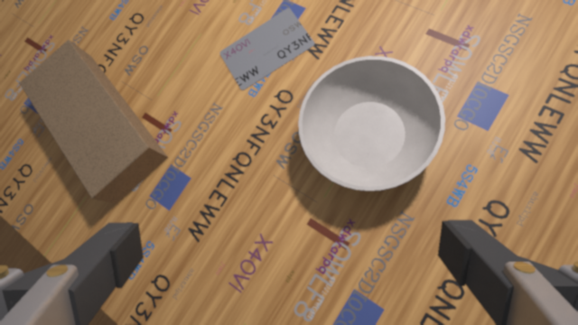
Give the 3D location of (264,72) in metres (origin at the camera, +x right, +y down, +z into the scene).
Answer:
(-0.025, -0.089, 0.362)

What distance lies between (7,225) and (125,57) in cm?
104.6

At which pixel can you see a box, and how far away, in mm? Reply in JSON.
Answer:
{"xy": [92, 124], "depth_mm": 348}

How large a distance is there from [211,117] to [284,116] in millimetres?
75

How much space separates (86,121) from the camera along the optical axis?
1.149ft

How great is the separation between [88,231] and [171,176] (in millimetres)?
99

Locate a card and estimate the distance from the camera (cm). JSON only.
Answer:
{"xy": [266, 49], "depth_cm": 36.9}

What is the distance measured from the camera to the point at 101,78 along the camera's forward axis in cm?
37.4

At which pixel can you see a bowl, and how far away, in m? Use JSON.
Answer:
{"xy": [371, 123], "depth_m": 0.323}

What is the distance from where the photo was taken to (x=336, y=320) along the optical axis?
0.957 ft

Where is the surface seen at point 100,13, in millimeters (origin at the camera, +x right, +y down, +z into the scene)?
(-221, -175, 429)

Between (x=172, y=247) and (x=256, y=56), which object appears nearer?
(x=172, y=247)

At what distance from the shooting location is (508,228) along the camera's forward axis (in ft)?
0.93

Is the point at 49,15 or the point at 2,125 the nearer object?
the point at 2,125

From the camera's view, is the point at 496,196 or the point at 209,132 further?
the point at 209,132

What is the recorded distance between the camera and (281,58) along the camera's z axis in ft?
1.19

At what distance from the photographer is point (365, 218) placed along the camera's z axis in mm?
307

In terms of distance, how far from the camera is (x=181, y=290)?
1.065ft

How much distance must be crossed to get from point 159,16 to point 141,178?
0.19 m

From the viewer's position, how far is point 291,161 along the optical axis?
334 millimetres
